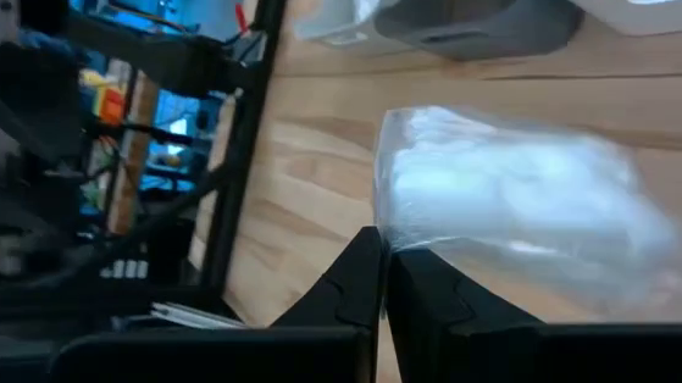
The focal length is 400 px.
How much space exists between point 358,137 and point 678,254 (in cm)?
30.4

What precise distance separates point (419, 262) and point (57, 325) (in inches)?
25.03

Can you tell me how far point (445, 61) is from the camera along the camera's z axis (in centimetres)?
36.5

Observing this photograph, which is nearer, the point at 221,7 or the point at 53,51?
the point at 53,51

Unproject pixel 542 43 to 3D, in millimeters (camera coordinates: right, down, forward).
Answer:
(142, -105, 274)

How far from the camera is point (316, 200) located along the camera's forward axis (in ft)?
1.634

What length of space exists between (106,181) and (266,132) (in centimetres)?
126.4

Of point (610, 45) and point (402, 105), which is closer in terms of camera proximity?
point (610, 45)

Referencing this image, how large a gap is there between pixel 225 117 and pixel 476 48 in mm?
546

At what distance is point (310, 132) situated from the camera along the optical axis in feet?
1.743

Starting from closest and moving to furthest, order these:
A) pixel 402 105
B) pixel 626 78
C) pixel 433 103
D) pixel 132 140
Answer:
pixel 626 78 < pixel 433 103 < pixel 402 105 < pixel 132 140

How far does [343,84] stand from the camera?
487mm

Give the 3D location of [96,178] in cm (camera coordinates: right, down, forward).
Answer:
(-103.7, -5.5, 171.1)

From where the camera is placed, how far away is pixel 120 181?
1.491 m

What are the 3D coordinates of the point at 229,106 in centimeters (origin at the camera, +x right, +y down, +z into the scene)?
(-19.9, -15.3, 71.9)

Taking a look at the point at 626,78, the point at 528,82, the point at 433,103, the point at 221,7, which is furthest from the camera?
the point at 221,7

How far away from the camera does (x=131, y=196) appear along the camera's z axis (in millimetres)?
1522

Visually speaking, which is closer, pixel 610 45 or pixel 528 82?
pixel 610 45

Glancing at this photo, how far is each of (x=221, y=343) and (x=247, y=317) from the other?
23.80 inches

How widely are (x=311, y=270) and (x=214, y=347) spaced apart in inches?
18.10

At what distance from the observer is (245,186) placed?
66.1cm

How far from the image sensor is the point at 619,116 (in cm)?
24.8

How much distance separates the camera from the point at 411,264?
84 mm
